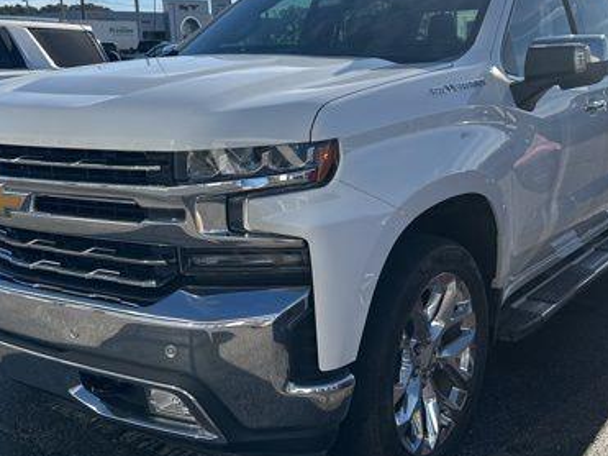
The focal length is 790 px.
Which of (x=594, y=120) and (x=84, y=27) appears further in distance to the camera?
(x=84, y=27)

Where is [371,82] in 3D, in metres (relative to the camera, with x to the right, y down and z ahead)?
(0.23, -0.49, 2.67)

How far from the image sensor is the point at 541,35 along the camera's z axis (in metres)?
3.78

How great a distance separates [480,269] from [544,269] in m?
0.77

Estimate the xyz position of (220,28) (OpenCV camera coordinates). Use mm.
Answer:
(-457, -1089, 4306)

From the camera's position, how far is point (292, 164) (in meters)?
2.30

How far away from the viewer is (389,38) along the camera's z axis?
11.5 feet

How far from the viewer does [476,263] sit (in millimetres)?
3151

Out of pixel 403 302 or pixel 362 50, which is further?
pixel 362 50

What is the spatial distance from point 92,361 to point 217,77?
1041 mm

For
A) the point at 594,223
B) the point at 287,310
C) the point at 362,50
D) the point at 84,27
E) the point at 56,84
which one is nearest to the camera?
the point at 287,310

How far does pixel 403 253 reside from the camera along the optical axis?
2.67 m

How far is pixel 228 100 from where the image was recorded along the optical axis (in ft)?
7.88

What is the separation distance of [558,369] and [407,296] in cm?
172

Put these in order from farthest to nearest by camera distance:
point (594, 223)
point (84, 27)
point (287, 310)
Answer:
point (84, 27) > point (594, 223) > point (287, 310)

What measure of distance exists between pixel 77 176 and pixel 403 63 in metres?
1.45

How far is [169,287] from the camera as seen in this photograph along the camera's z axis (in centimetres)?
237

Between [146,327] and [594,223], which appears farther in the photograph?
[594,223]

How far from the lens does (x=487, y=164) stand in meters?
3.02

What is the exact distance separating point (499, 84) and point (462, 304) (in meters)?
0.91

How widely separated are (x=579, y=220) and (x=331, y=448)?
211 cm

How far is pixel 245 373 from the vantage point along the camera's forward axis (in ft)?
7.48

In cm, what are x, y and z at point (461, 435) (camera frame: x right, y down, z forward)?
(61, 80, 311)
